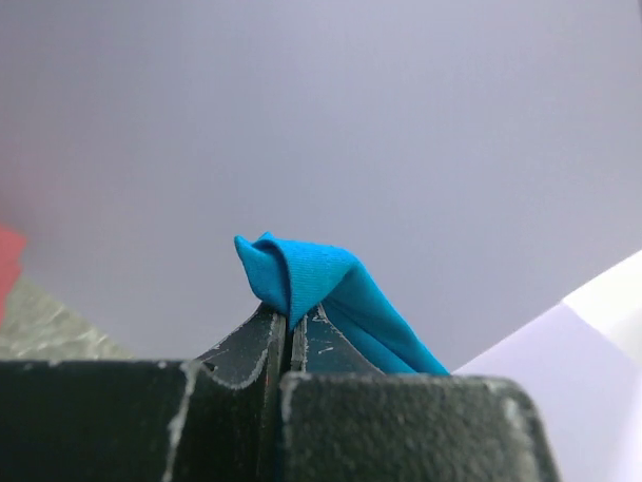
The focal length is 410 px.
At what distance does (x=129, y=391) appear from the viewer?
0.105 feet

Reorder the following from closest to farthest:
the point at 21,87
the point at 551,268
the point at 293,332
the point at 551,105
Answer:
the point at 293,332 < the point at 21,87 < the point at 551,105 < the point at 551,268

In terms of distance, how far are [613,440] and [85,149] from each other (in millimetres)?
1234

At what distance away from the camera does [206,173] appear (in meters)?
0.747

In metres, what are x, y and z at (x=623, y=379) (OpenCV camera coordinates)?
(0.712, 0.325, 0.971)

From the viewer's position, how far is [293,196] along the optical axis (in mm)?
801

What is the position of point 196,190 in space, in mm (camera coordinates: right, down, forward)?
(-230, -93, 757)

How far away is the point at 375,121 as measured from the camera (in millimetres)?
764

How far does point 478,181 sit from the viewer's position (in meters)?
0.849

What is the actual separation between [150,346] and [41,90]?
0.533 meters

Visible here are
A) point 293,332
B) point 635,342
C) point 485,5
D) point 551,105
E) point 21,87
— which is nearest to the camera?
point 293,332

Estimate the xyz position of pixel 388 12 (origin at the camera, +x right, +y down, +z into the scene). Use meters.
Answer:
(0.112, -0.380, 0.684)

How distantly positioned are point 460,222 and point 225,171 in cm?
50.0

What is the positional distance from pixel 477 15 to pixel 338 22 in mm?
239

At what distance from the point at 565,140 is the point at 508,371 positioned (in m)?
0.577

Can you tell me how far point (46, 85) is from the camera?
0.636 meters

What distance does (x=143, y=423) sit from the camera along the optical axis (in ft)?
0.100

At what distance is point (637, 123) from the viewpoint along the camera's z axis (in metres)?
0.826

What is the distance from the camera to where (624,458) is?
90.4 centimetres

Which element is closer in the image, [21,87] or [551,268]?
[21,87]

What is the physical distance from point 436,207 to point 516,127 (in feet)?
0.698

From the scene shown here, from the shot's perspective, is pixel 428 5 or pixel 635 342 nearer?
pixel 428 5

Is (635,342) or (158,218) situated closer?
(158,218)
